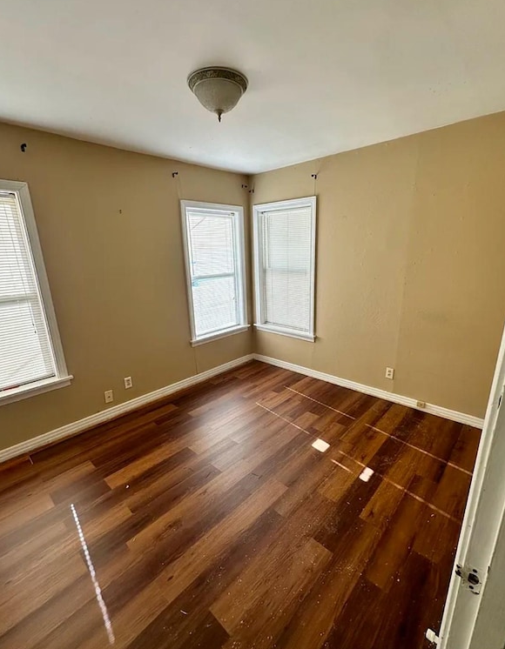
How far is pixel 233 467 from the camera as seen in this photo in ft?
7.04

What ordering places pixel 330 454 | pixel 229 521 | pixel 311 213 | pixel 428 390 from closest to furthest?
pixel 229 521 < pixel 330 454 < pixel 428 390 < pixel 311 213

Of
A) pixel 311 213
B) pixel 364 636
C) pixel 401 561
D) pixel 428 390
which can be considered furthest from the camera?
pixel 311 213

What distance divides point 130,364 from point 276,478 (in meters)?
1.78

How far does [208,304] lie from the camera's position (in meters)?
3.62

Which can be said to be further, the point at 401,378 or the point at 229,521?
the point at 401,378

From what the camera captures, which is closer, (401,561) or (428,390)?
(401,561)

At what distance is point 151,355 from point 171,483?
1408 millimetres

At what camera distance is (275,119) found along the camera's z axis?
213cm

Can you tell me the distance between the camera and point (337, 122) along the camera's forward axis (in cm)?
220

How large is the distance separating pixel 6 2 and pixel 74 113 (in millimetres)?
927

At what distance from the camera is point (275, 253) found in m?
3.70

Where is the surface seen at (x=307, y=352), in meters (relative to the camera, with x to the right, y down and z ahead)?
(0.68, 0.35, 3.60)

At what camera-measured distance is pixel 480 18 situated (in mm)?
1222

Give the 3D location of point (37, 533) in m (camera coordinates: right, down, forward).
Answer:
(-1.24, 1.22, 1.70)

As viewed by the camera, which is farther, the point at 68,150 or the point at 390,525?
the point at 68,150

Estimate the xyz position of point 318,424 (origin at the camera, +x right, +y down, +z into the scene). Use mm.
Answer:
(591, 906, 2622)

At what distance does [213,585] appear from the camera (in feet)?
4.53

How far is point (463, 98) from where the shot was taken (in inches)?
73.4

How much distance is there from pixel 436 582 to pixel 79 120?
11.1 feet

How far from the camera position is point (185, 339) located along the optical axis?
338cm

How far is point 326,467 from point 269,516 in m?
0.58

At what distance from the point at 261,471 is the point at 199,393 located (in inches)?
55.0
